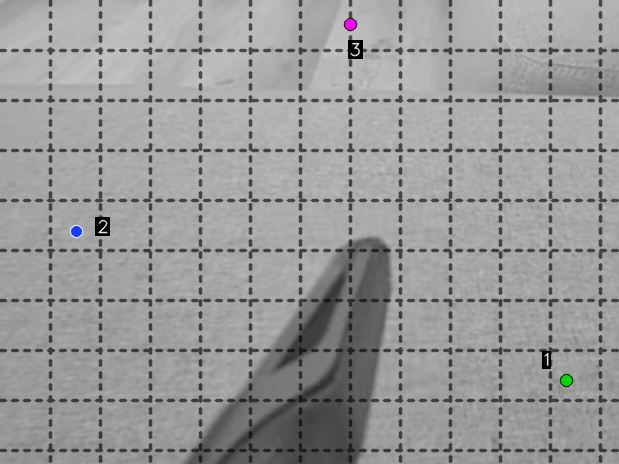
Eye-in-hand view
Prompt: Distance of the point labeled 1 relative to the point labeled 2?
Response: Somewhere around 190 millimetres.

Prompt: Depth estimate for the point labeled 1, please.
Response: The point labeled 1 sits about 220 millimetres away.

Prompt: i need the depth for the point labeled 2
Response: It's about 316 millimetres away.

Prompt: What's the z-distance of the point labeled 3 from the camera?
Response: Approximately 1766 millimetres.

